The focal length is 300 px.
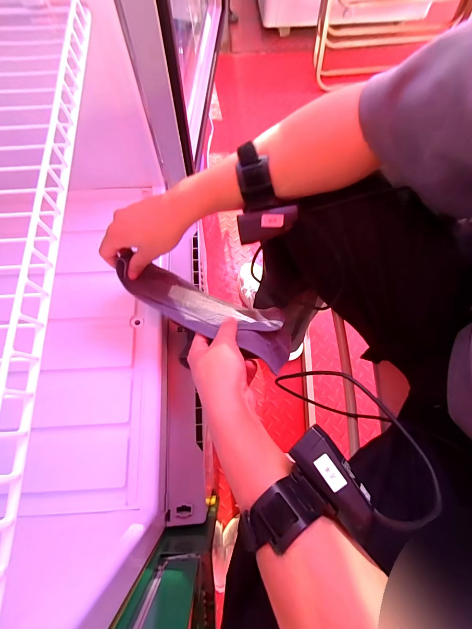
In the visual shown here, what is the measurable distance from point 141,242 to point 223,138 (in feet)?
2.914

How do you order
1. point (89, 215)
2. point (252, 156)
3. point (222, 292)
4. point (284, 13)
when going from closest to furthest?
point (252, 156)
point (89, 215)
point (222, 292)
point (284, 13)

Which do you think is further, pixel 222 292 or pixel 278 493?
pixel 222 292

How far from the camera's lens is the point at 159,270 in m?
0.445

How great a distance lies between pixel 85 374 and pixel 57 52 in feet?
1.267

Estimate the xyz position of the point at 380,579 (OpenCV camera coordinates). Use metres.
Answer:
(0.099, 0.184, 0.212)

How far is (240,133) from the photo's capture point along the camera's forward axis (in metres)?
1.080

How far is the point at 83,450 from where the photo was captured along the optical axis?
418mm

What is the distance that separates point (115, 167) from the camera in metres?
0.495

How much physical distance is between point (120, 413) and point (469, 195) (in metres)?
0.492

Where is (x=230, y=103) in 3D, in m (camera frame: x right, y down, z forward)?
(-0.027, -0.809, 1.139)

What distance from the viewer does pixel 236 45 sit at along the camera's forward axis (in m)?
1.271

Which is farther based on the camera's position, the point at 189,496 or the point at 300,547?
the point at 189,496

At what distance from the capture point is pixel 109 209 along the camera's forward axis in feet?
1.749

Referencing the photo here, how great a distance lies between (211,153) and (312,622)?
1.155 m

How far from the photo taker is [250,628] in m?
0.242

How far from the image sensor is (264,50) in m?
1.249

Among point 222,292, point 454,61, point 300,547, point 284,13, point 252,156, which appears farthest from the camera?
point 284,13

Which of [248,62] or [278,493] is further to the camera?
[248,62]

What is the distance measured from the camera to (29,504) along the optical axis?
0.391 metres

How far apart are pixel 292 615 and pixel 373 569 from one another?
0.066m

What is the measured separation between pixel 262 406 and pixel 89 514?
48.8 cm

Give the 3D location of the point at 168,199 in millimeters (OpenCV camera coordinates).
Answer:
(-77, -129, 332)
